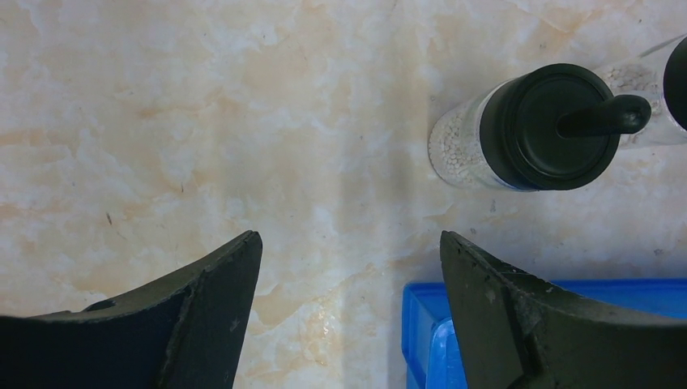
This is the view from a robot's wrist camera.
**Do I correct left or right to get aligned with the black cap located at (542,161)? Reply in plain English.**
My answer: right.

**What's the forward offset of the black cap located at (542,161) from the fingertips along the tool axis? Reply in plain English.**
The black cap located at (542,161): 1.5 in.

